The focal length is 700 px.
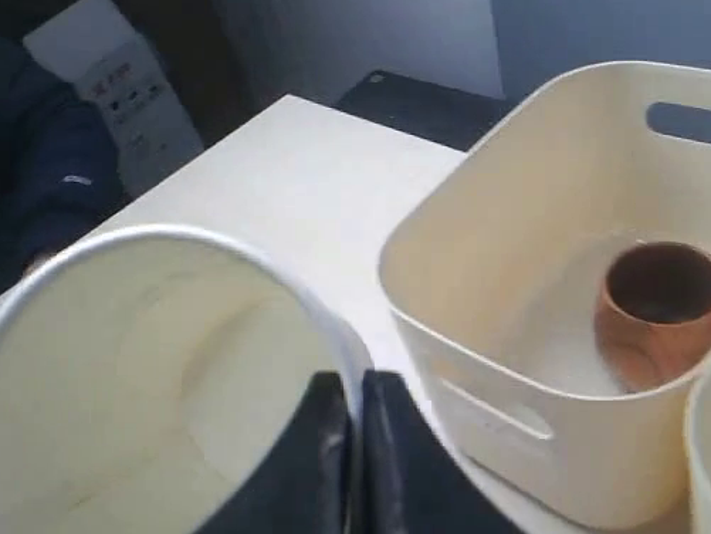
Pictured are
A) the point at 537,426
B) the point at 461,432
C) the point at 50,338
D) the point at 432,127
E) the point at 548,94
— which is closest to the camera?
the point at 50,338

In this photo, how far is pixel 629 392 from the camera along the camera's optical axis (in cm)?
44.2

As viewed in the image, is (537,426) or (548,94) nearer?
(537,426)

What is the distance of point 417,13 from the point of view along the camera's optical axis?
1.166 m

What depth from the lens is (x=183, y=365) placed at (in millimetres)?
170

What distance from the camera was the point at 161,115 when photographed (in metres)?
1.589

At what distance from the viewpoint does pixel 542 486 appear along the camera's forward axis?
0.387 meters

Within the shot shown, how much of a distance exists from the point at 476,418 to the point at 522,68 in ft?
2.521

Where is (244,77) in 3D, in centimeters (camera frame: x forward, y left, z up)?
(187.8, 30.0, 51.4)

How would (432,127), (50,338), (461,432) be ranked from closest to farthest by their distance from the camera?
(50,338) → (461,432) → (432,127)

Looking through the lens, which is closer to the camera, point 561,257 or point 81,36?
point 561,257

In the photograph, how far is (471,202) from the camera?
1.451ft

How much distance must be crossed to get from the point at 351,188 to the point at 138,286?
1.816 feet

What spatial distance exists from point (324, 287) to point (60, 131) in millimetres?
492

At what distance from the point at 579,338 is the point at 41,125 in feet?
2.392

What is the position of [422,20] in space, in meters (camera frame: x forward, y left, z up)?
(1.170, -0.113, 0.418)

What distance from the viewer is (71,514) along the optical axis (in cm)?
14.6

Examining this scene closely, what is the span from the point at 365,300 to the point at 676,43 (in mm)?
511

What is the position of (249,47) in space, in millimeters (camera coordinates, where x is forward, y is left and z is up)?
(1770, 272, 561)

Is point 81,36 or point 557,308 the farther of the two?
point 81,36

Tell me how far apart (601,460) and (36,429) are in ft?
0.843

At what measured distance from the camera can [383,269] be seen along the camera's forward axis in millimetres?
386

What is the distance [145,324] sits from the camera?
15.7 cm
